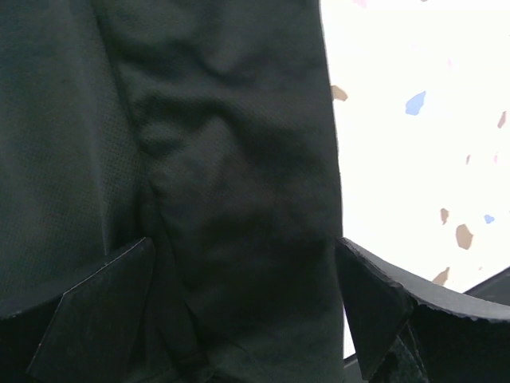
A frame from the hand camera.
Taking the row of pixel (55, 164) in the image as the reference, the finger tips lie below it.
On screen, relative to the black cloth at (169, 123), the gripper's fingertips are lower.
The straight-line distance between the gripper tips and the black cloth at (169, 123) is 6.6 centimetres.
